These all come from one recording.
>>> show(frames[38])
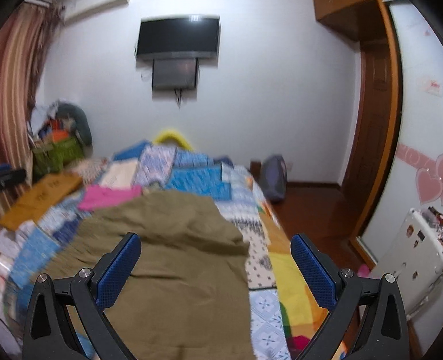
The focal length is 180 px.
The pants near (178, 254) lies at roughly 1 ft from the camera.
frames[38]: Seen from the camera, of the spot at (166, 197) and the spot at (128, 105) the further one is the spot at (128, 105).
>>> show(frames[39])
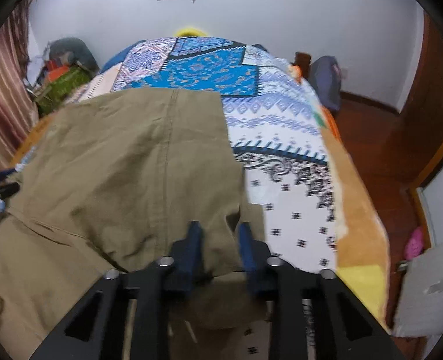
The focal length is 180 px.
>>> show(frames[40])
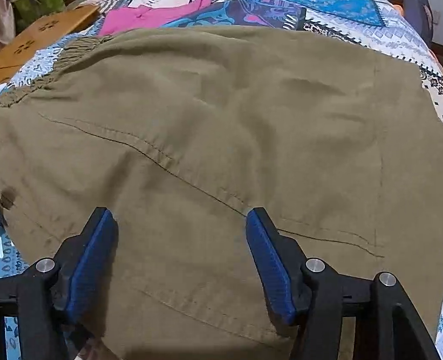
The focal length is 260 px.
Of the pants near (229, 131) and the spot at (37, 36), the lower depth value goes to the pants near (229, 131).
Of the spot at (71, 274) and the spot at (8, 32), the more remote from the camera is the spot at (8, 32).
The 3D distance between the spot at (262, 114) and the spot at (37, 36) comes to 3 ft.
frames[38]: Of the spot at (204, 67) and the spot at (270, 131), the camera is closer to the spot at (204, 67).
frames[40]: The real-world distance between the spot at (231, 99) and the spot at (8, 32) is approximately 6 ft.
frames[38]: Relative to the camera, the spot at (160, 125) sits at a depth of 5 ft.
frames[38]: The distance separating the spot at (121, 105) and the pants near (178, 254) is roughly 5 ft.
